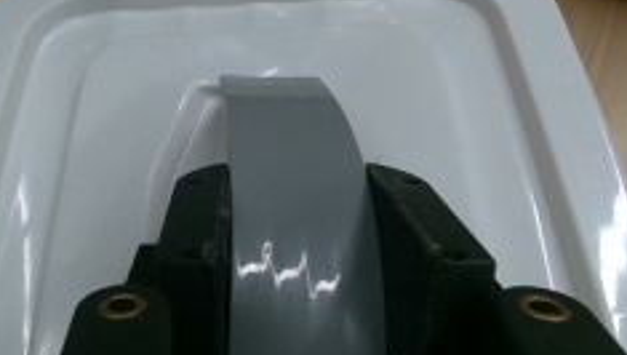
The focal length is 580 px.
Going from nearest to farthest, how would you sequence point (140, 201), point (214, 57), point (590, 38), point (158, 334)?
point (158, 334) → point (140, 201) → point (214, 57) → point (590, 38)

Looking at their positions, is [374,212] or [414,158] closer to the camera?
[374,212]

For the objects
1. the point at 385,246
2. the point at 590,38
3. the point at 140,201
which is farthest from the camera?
the point at 590,38

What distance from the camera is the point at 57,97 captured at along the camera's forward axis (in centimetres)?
17.7

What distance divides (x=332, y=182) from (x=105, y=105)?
105 millimetres

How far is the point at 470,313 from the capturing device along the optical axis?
0.078 meters

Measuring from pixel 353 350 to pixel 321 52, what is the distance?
0.123 m

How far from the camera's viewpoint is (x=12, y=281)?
149 mm

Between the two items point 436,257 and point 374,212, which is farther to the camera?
point 374,212

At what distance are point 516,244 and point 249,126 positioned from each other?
8.6 centimetres

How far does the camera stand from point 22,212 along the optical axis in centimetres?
16.0

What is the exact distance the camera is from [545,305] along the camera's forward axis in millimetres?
76

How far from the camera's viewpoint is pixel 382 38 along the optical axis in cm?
19.6

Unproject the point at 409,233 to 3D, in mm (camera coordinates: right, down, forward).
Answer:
(13, 8, 85)

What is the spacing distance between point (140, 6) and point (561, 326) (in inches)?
6.57

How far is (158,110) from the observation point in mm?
176

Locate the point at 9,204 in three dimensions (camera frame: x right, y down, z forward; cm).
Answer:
(-8.9, 0.8, 16.0)

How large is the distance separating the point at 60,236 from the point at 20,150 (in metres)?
0.032

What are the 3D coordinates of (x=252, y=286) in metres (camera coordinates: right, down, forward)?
(-0.009, 0.017, 0.088)

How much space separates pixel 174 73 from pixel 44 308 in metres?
0.081

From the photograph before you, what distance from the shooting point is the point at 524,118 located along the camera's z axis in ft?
0.603

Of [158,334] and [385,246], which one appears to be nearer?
[158,334]

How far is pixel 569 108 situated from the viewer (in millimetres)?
182
